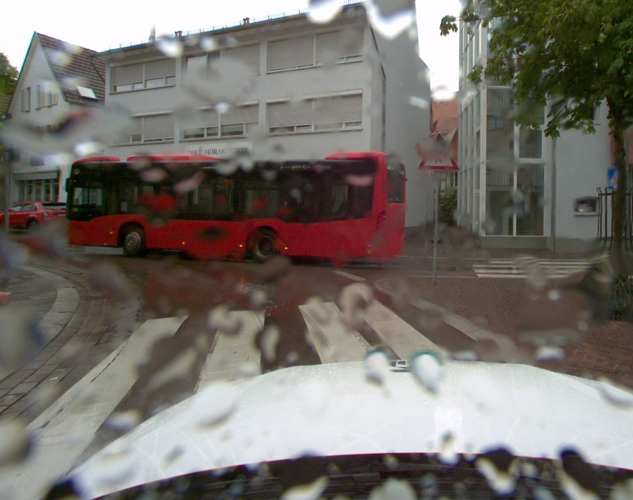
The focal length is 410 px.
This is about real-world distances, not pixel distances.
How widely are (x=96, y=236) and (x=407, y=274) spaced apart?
9.97m

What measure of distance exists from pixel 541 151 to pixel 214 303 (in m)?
12.9

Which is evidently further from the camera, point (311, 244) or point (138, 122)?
point (138, 122)

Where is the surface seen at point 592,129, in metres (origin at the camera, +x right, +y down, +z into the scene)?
(5.48, -2.33, 7.01)

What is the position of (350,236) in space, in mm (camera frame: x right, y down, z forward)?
(927, -347, 10535)

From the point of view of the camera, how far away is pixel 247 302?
11.8 metres

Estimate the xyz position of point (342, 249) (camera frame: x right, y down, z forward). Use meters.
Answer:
(0.74, -0.02, 10.69)

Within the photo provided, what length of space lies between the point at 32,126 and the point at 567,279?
105 ft

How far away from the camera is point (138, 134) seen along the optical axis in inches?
888

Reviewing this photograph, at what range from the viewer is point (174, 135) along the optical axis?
2090cm

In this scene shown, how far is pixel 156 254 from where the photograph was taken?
1309 cm

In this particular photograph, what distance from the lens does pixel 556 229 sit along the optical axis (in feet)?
45.4

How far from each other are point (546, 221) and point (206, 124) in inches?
627

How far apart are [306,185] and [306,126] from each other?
717cm

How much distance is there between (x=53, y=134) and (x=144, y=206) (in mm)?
18066

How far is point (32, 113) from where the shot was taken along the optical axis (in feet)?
95.1

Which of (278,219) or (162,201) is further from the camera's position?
(162,201)

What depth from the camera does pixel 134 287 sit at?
9033 millimetres

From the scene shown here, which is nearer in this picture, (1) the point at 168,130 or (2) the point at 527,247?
(2) the point at 527,247

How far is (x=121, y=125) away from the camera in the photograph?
76.0 feet

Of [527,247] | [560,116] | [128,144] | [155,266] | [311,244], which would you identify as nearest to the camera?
[560,116]

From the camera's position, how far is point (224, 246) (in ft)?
40.0

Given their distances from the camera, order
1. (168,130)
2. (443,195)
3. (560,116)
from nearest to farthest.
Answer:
(560,116) → (168,130) → (443,195)
